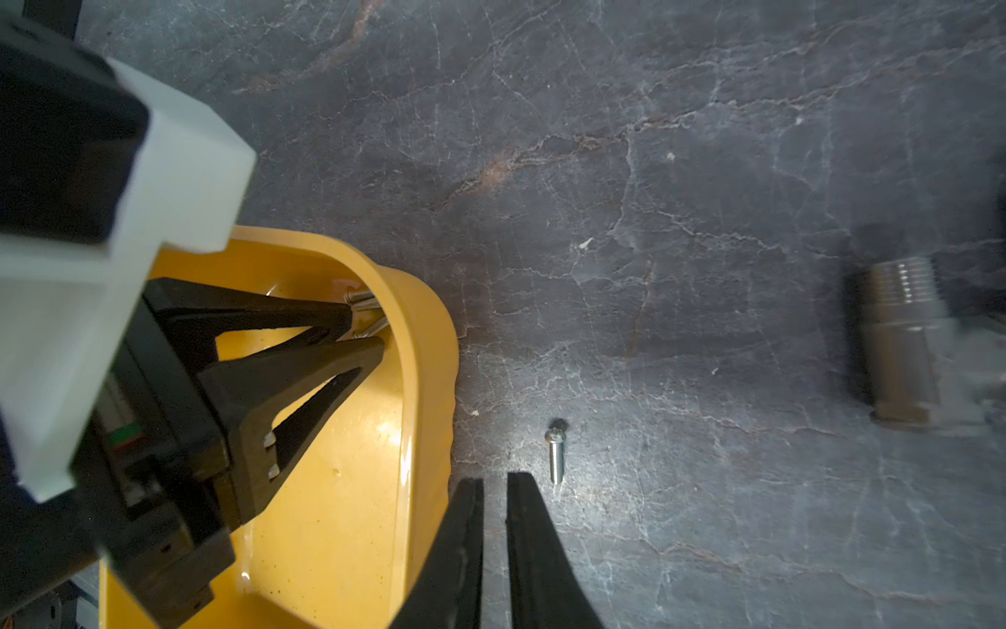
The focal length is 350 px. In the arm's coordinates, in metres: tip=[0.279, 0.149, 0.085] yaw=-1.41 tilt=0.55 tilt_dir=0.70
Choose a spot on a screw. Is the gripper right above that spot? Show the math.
Screw: at (557, 435)
Where the gripper would land: (546, 419)
Gap right in the picture ≈ 0.006 m
Gap up in the picture ≈ -0.005 m
Picture right, in the arm's axes = (cos(yaw), sin(yaw)) = (cos(-1.41), sin(-1.41)) = (0.160, -0.987)
Picture up, in the arm's axes = (-sin(yaw), cos(yaw)) = (0.987, 0.160)
Move = gap right · picture right + gap up · picture up = 0.006 · (0.160, -0.987) + (-0.005) · (0.987, 0.160) = (-0.004, -0.007) m
Goal = tip + move = (0.279, 0.149) + (-0.004, -0.007) = (0.275, 0.142) m
Distance to move = √((-0.004)² + (-0.007)²) = 0.008 m
Lined up (within 0.02 m)? 0.008 < 0.02, so yes
